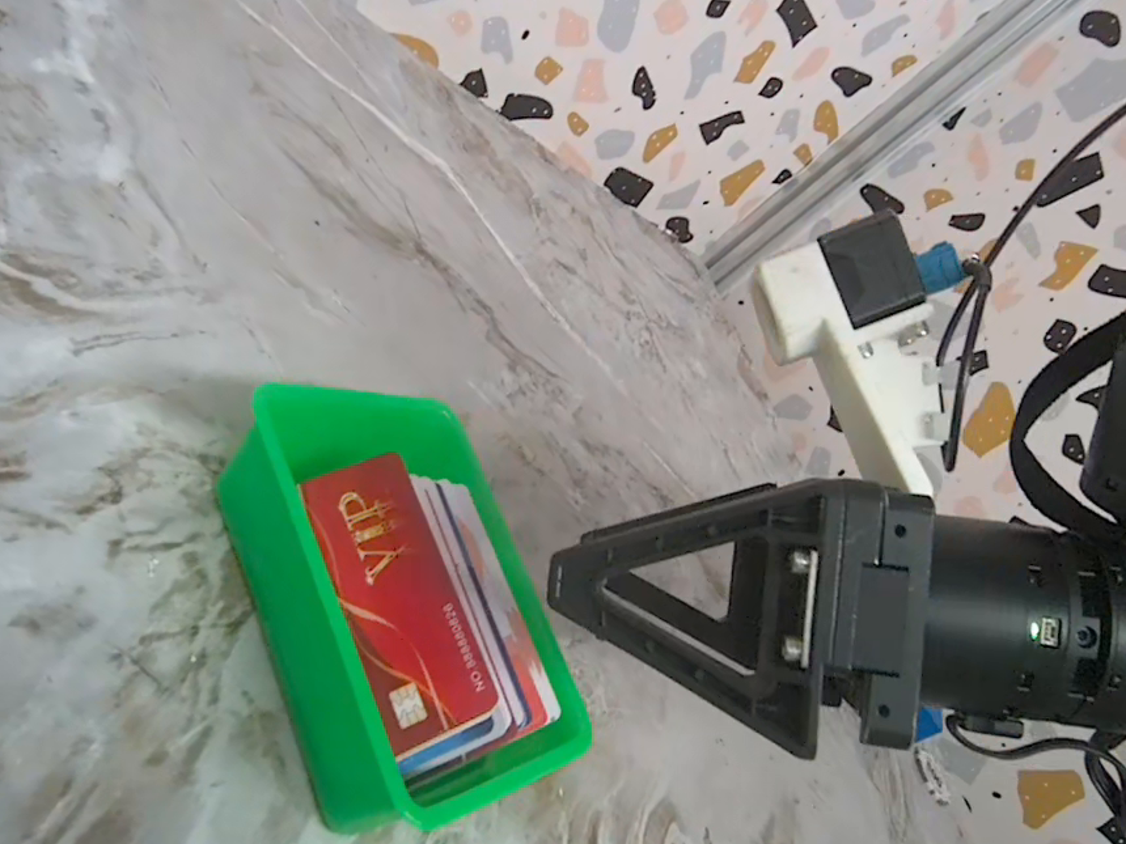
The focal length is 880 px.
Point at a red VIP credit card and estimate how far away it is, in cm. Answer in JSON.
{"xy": [439, 694], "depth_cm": 26.8}
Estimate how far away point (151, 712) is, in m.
0.233
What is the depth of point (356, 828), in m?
0.246
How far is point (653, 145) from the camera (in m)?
0.804
